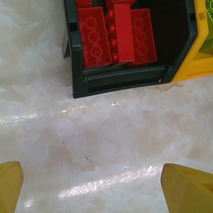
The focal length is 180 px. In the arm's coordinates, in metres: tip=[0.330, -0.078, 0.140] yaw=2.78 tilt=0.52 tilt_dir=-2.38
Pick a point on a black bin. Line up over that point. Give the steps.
Black bin: pixel (77, 66)
Going straight down, the gripper lands at: (67, 136)
Error right in the image ≈ 0.001 m
Error up in the image ≈ 0.071 m
Image right, in the arm's axes = (cos(yaw), sin(yaw)) = (cos(2.78), sin(2.78)) = (-0.935, 0.354)
Image up, in the arm's axes = (-sin(yaw), cos(yaw)) = (-0.354, -0.935)
Move = error right × image right + error up × image up = 0.001 × (-0.935, 0.354) + 0.071 × (-0.354, -0.935) = (-0.026, -0.066) m
New position = tip + move = (0.330, -0.078) + (-0.026, -0.066) = (0.304, -0.144) m
Distance to move = √((-0.026)² + (-0.066)²) = 0.071 m
Lined up to begin with (within 0.02 m)? 0.071 ≥ 0.02, so no
